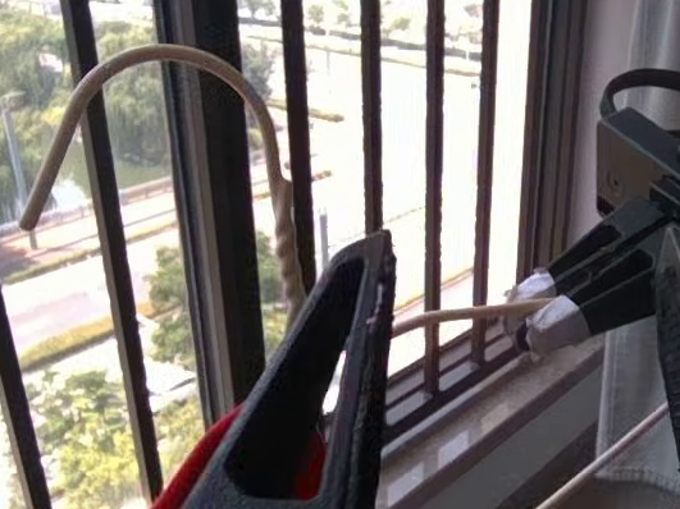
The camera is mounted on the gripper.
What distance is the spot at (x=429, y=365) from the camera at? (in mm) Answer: 1378 millimeters
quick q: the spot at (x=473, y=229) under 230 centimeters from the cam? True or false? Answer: True
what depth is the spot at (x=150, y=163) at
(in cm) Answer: 101.6 centimeters
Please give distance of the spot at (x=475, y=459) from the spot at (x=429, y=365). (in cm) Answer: 17.3 centimeters
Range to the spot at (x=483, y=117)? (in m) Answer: 1.322 meters
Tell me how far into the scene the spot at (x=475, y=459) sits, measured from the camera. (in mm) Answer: 1344 millimeters
